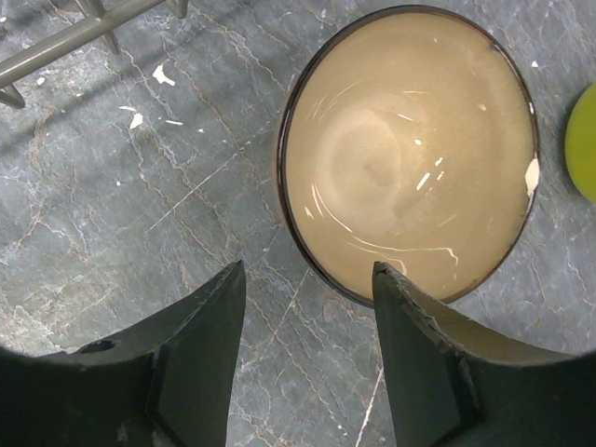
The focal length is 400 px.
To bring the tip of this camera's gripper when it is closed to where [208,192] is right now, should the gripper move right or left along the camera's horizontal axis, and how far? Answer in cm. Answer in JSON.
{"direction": "left", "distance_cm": 5.1}

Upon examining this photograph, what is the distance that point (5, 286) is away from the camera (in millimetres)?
191

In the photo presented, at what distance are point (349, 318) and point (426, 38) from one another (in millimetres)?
157

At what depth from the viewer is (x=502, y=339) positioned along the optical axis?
0.078 meters

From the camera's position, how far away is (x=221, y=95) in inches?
8.13

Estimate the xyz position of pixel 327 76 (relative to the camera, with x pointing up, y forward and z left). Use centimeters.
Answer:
(6.1, 16.6, -1.2)

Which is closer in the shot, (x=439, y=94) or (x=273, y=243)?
(x=439, y=94)

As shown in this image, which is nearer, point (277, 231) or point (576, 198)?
point (277, 231)

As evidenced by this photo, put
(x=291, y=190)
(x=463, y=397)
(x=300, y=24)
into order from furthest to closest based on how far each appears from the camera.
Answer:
(x=300, y=24)
(x=291, y=190)
(x=463, y=397)

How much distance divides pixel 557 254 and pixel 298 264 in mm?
198

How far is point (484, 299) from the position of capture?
0.272 m

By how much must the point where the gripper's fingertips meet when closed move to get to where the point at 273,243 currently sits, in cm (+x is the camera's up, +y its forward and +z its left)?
(0.6, 7.5, 1.8)

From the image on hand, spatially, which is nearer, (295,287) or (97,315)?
(97,315)

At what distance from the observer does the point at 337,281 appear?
0.559ft

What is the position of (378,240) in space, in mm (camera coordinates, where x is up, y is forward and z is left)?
(-10, 222, -45)

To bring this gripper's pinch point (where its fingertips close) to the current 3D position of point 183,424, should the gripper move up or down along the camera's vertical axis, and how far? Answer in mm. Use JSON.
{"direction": "down", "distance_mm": 22}

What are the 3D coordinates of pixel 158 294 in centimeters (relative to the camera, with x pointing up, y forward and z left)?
(-3.7, 21.1, 7.2)

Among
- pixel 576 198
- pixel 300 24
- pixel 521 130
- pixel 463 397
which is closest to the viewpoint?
pixel 463 397

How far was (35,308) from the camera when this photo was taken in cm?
19.6

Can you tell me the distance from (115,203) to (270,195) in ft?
0.255

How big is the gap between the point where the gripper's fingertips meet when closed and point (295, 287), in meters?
0.084

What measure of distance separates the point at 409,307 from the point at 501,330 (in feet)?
0.740

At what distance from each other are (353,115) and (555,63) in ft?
0.538

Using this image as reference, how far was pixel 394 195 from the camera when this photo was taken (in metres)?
0.228

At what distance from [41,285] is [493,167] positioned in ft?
0.750

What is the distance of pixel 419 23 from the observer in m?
0.163

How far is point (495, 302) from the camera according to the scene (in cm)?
27.5
